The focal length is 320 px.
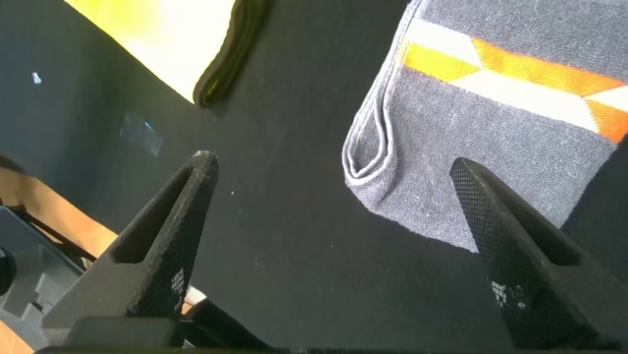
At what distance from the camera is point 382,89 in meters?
0.233

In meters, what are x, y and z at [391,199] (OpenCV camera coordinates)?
(0.058, 0.013, 0.231)

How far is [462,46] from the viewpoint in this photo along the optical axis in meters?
0.217

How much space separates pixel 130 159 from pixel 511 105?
1.309 feet

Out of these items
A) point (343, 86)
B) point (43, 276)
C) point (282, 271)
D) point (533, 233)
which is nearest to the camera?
point (533, 233)

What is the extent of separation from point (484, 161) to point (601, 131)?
68mm

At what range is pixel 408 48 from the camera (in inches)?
8.87

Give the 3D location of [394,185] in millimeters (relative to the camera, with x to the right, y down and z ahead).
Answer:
(60, 3, 232)

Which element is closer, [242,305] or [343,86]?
[343,86]

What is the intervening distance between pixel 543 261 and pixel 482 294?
0.236 m

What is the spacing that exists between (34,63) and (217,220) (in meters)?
0.334

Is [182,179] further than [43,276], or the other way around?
[43,276]

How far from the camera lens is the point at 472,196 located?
0.112 metres

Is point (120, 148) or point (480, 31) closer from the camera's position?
point (480, 31)

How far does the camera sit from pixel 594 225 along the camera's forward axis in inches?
9.60

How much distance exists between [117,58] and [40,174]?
210 millimetres

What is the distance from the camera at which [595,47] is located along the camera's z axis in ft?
0.640

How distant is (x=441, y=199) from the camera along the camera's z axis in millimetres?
225

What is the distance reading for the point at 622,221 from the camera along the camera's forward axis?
23.8cm

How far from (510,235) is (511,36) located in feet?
0.592

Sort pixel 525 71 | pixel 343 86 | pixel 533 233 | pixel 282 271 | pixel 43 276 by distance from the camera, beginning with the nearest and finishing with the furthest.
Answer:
pixel 533 233 → pixel 525 71 → pixel 343 86 → pixel 282 271 → pixel 43 276

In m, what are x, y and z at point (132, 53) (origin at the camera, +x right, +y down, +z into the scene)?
(-0.203, -0.144, 0.359)

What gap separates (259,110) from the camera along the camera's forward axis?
1.056 ft
